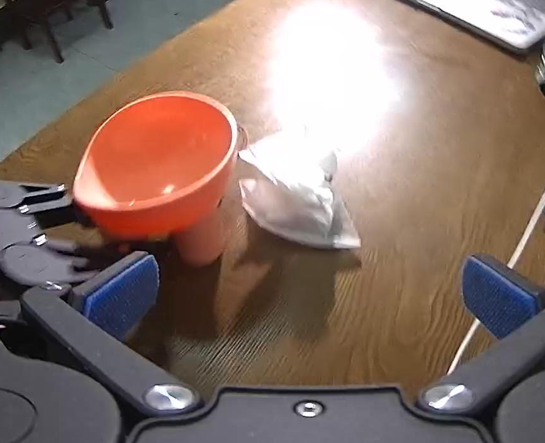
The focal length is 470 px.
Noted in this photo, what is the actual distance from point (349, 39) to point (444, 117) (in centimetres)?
18.7

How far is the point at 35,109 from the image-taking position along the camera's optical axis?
5.984 feet

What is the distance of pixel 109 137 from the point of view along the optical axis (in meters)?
0.38

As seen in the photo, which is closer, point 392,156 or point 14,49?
point 392,156

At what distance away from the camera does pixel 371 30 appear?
0.58m

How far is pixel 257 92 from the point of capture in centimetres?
51.8

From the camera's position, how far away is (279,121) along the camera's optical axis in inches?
19.03

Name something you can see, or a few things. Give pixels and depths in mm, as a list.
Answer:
- cloth (302, 201): 338 mm

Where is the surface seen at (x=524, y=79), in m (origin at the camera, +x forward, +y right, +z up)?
(0.487, 0.297, 0.160)

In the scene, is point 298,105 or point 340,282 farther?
point 298,105

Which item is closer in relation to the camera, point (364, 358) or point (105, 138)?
point (364, 358)

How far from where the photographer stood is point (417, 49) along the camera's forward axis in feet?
1.78

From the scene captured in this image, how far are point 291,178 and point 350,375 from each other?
145 millimetres

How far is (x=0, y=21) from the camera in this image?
2109 mm

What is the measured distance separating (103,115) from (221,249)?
25.1 cm

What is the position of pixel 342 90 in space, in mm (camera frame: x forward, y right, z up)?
(505, 77, 143)

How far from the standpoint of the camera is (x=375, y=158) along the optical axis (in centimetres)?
43.5

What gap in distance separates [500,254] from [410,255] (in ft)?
0.25
